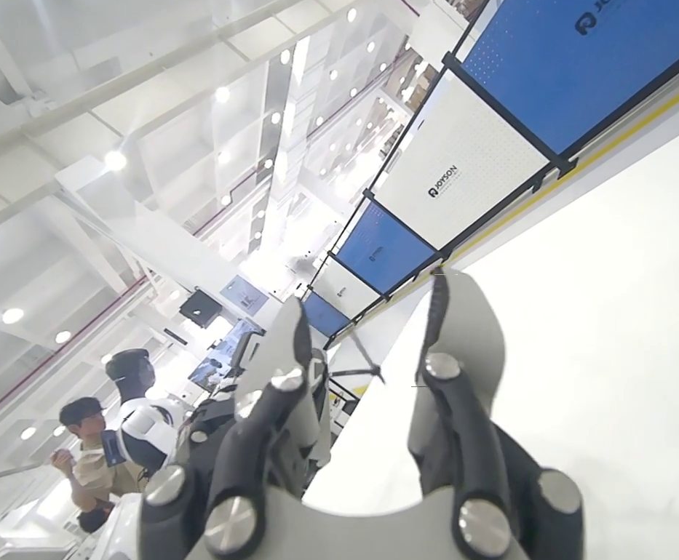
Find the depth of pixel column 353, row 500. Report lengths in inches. I'd say 16.7 in.
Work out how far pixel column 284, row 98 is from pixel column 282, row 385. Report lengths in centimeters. I'd say 542.4 cm.
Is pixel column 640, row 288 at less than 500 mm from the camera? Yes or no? Yes.
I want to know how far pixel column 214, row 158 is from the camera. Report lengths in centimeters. About 448.3 cm from the camera.
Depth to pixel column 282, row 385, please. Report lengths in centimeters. That's 8.7 cm.
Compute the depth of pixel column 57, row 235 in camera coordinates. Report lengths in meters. Around 3.674 m.
